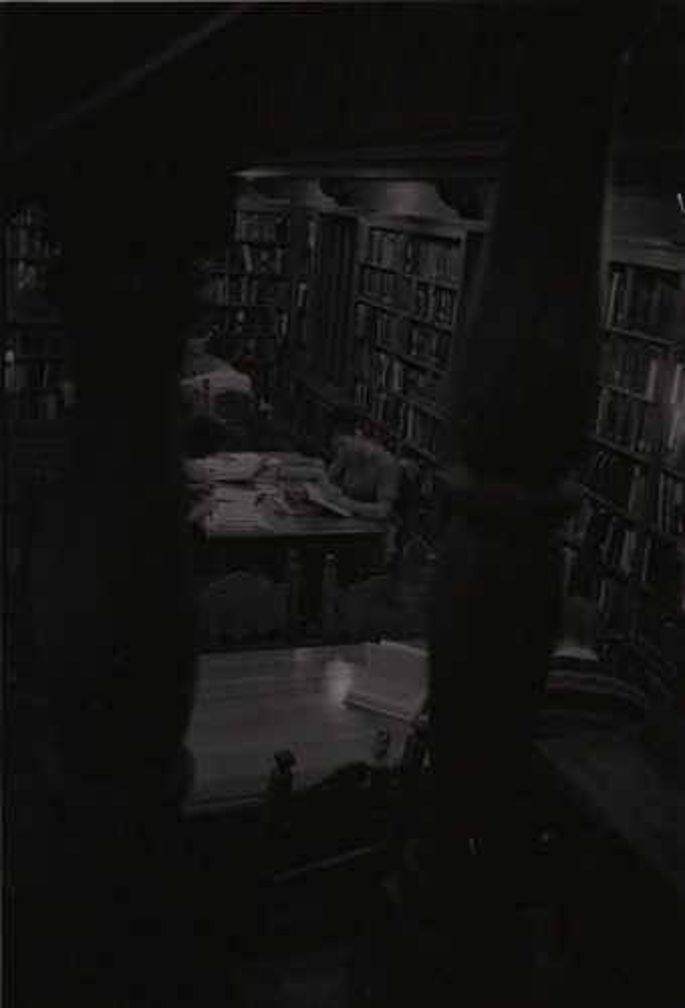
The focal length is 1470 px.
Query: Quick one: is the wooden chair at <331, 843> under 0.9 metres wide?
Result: Yep.
